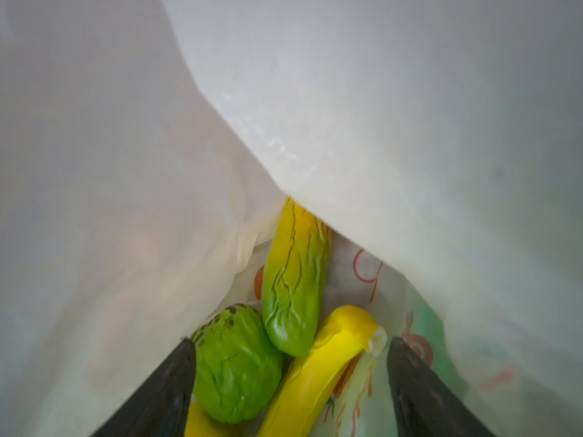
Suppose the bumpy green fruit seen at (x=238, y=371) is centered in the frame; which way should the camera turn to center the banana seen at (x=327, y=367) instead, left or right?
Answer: right
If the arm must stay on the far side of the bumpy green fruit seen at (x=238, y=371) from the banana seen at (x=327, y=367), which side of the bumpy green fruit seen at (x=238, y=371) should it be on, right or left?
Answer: left
